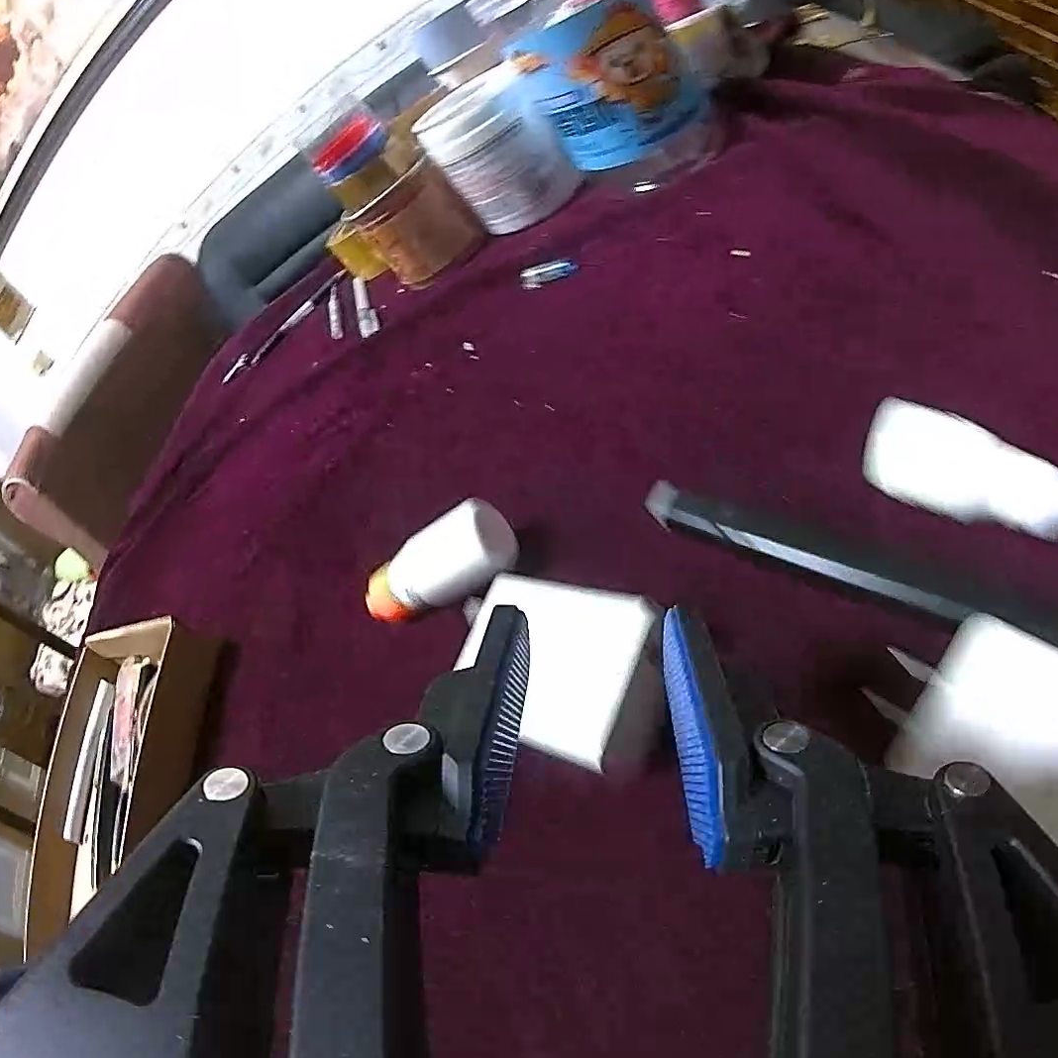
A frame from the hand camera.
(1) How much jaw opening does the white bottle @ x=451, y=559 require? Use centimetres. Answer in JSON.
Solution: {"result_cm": 3.1}
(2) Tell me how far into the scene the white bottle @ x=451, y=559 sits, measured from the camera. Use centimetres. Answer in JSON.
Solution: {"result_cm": 21.9}
